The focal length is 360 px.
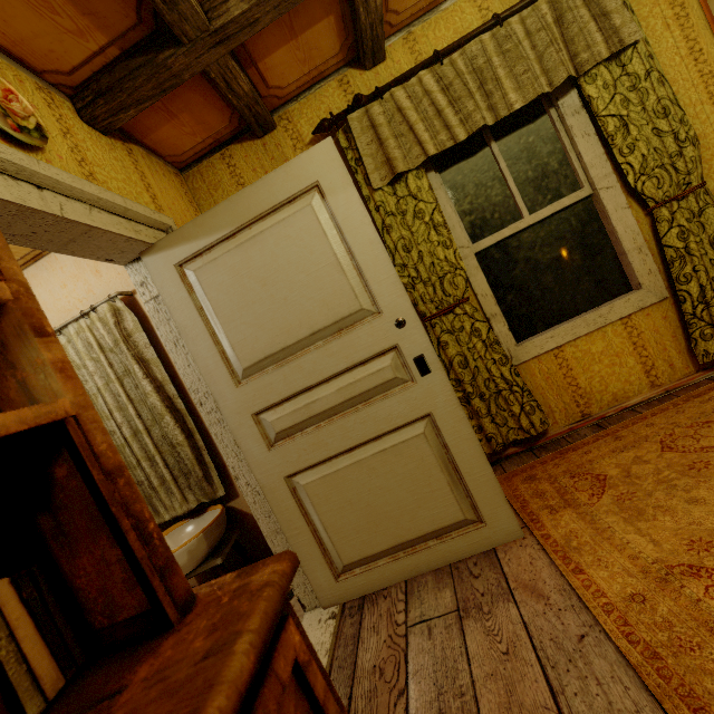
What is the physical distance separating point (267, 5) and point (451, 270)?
1.63m

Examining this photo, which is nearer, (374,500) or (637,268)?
(374,500)

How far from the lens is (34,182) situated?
49.4 inches

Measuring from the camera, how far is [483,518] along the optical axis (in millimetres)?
1735

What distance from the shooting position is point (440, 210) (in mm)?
2334

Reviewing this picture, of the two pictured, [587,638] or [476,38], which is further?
[476,38]

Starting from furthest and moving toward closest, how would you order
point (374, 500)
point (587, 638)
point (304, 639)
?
1. point (374, 500)
2. point (587, 638)
3. point (304, 639)

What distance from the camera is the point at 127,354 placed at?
2641mm

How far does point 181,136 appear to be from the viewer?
2320mm

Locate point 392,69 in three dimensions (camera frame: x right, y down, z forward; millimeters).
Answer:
(233, -1903, 2365)

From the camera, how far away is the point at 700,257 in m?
2.15

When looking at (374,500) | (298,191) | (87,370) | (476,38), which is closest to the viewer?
(298,191)

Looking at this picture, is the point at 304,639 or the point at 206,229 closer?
the point at 304,639

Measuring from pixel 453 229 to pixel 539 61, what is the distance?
104cm

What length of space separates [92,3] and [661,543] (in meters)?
3.10

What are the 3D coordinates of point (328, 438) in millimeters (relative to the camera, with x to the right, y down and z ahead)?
(-143, 411, 1790)

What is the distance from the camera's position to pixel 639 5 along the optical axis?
7.07ft

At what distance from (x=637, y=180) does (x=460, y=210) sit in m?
1.04

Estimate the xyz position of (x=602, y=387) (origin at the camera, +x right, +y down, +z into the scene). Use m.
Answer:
(1.66, 0.21, 2.41)

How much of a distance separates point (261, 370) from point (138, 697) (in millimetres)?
1437

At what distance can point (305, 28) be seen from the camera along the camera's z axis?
200cm

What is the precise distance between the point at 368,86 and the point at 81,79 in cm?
163

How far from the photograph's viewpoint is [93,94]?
174 centimetres
